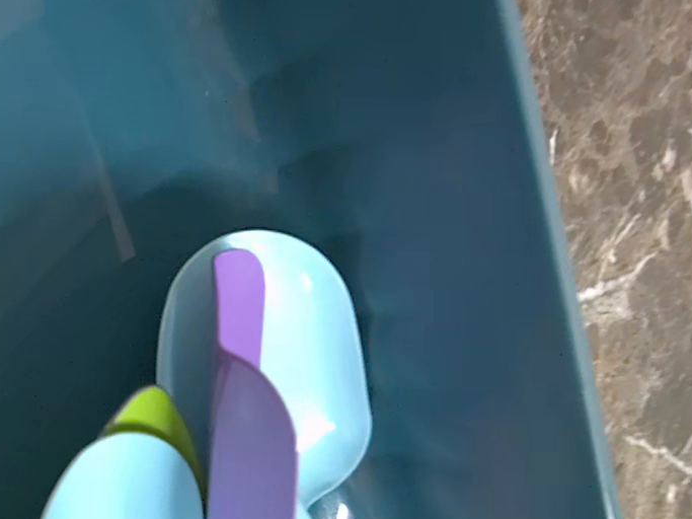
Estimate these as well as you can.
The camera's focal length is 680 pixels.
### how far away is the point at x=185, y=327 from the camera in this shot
Approximately 15.3 centimeters

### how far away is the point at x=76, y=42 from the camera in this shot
Approximately 15.5 centimeters

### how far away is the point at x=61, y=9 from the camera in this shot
Approximately 15.3 centimeters

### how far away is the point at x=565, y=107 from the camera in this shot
Approximately 34.8 centimeters

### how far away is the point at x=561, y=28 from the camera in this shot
Approximately 34.7 centimeters

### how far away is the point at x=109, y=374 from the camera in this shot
Approximately 15.9 centimeters

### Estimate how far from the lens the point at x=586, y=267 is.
Approximately 36.0 centimeters

